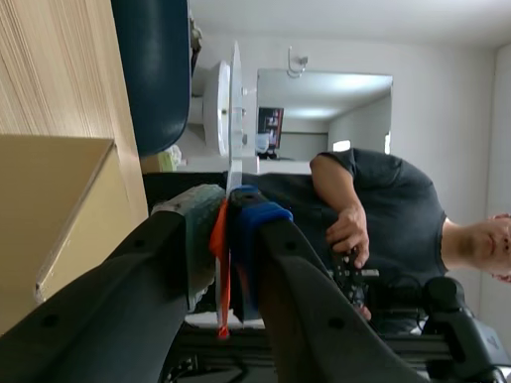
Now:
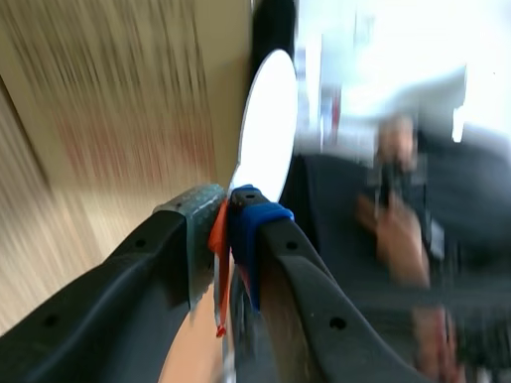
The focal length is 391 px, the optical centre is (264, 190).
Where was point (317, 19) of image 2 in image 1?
[252, 51]
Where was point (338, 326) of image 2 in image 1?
on the gripper
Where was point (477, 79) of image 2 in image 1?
[400, 110]
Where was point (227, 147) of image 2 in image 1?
out of view
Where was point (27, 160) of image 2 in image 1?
out of view
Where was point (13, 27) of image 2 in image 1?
out of view
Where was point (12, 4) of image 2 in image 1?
out of view
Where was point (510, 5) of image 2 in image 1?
[426, 43]
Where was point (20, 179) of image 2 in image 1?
out of view
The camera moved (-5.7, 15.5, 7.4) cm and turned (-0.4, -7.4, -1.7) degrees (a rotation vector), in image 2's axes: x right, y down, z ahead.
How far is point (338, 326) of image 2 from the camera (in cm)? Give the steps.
Match in image 1: it moves with the camera, so can't triangulate
Depth ≈ 6.5 cm
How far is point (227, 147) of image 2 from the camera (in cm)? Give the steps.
Match in image 1: out of view, so can't triangulate
Depth ≈ 15.2 cm
